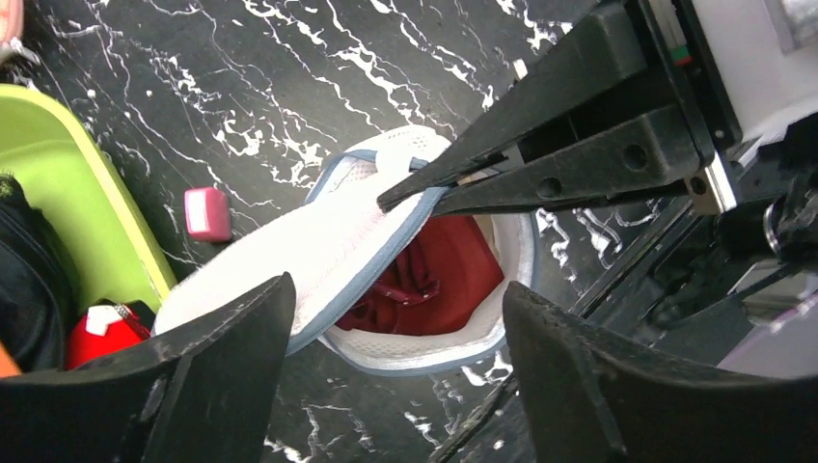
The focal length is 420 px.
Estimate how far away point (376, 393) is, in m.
0.373
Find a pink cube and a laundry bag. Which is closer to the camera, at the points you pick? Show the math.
Pink cube: at (205, 200), depth ≈ 32.1 cm
Laundry bag: at (336, 241), depth ≈ 16.7 cm
Comparison: 16.7 < 32.1
Closer: laundry bag
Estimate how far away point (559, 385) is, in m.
0.092
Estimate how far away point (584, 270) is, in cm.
40.0
